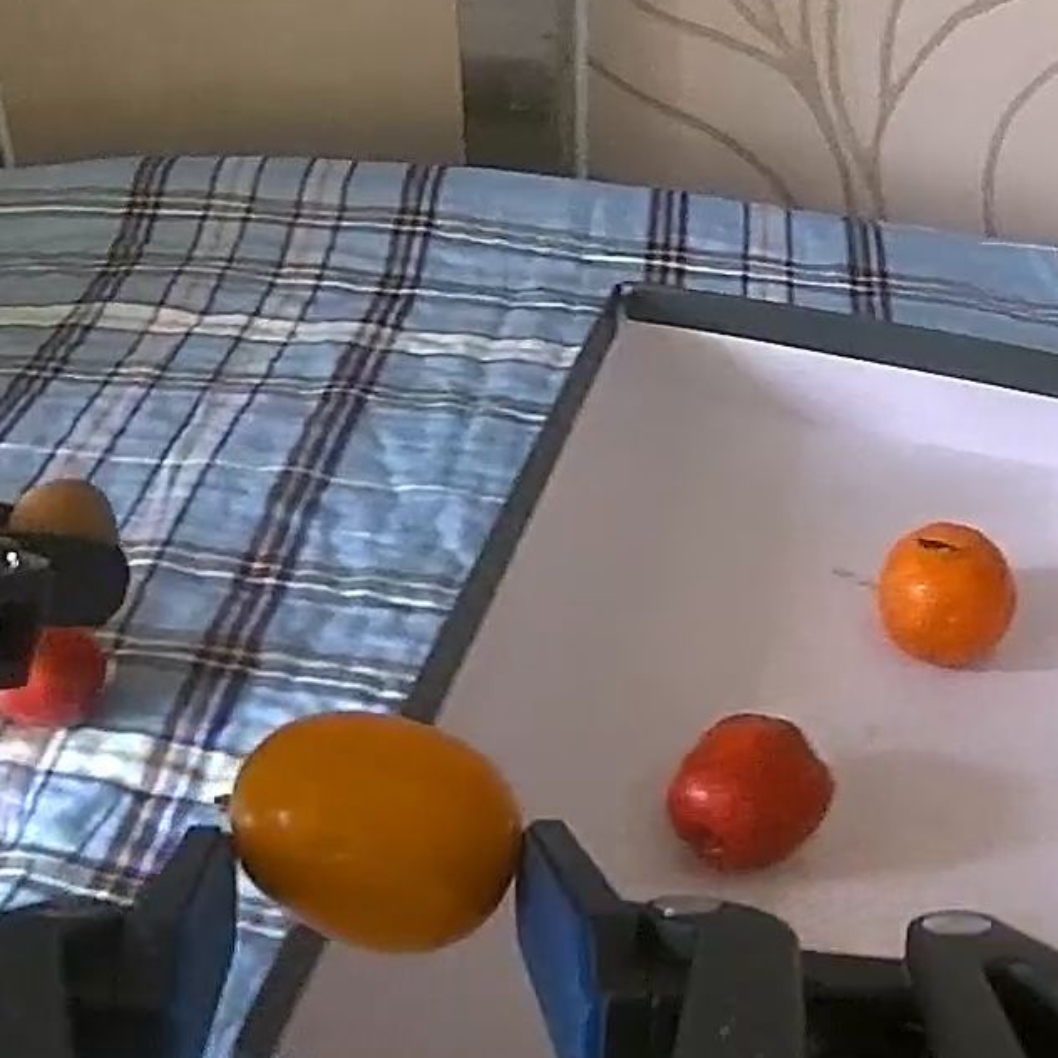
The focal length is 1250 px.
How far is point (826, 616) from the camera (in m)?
0.325
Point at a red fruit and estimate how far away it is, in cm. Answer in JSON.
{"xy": [752, 787], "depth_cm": 24.6}
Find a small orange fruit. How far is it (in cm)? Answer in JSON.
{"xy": [380, 832], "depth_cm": 13.4}
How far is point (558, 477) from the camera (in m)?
0.351
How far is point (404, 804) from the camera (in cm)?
13.6
